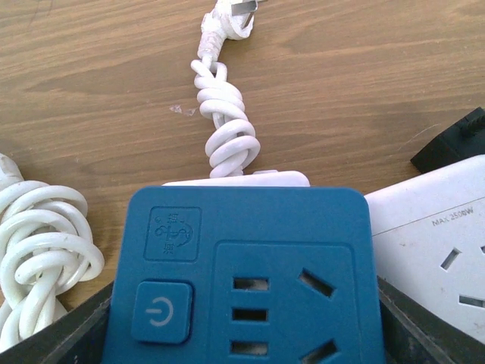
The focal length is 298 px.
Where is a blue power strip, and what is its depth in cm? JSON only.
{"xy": [249, 258], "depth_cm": 6.7}
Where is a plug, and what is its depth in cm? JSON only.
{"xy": [231, 15], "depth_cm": 18.2}
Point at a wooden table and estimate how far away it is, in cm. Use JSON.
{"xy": [379, 91], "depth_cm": 17.7}
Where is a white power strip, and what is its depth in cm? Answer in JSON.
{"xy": [439, 250], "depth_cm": 9.8}
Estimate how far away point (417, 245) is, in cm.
9.9
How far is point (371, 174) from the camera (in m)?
0.165
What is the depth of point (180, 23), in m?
0.215
